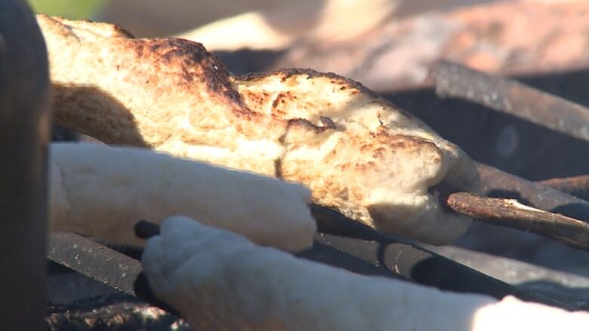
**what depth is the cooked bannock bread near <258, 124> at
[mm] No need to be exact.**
490 mm.

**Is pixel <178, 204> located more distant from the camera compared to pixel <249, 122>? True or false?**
False.

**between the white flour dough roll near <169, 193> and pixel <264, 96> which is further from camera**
Pixel <264, 96>.

